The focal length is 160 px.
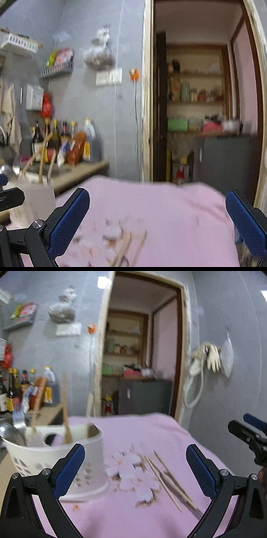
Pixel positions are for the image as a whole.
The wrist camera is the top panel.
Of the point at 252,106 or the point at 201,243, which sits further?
the point at 252,106

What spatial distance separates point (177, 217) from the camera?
34.5cm

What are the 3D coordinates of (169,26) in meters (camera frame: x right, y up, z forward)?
(0.449, 1.542, 1.929)

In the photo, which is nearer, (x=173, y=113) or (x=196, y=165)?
(x=196, y=165)

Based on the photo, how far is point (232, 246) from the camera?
0.205 meters

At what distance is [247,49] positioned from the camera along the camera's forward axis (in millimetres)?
1159

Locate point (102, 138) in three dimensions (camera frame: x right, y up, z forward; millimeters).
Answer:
(-189, -29, 981)

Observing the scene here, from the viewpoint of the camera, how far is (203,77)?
2.015 meters

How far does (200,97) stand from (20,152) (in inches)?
80.93

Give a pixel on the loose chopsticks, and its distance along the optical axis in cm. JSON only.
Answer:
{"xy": [118, 262], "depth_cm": 21.4}

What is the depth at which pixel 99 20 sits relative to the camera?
961mm

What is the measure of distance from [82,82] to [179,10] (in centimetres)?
155.4

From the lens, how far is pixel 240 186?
3.480ft

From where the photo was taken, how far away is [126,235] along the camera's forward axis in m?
0.294

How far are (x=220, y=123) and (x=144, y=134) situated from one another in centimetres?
126.9

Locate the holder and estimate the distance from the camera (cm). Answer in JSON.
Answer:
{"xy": [35, 201], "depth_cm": 23.5}

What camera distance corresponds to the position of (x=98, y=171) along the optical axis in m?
0.937

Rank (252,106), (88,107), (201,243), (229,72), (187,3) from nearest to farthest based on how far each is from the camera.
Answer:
(201,243) → (88,107) → (252,106) → (187,3) → (229,72)

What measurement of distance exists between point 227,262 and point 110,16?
1332mm
